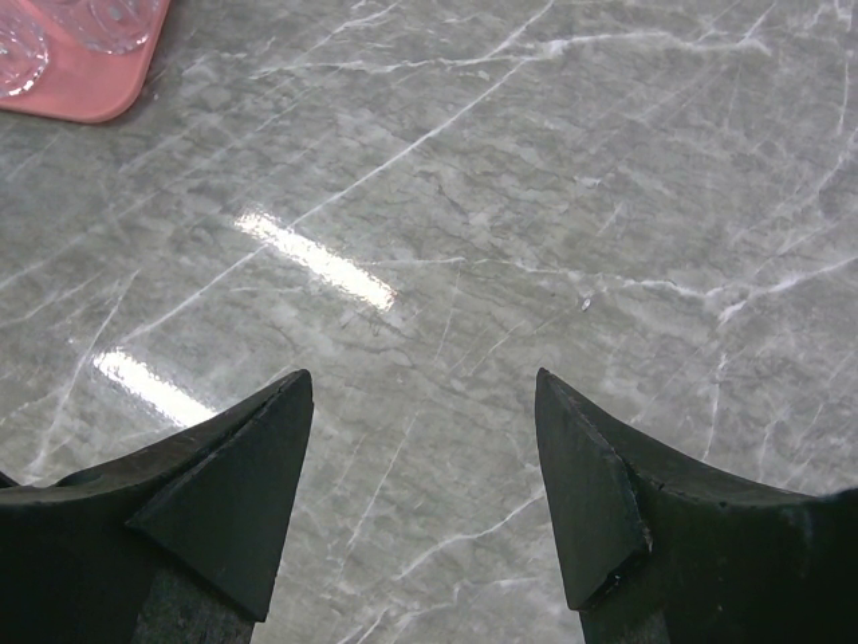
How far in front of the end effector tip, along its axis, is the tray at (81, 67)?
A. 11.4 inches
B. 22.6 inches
A. 11.4 inches
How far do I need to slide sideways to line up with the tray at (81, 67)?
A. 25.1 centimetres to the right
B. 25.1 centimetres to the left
B. 25.1 centimetres to the left
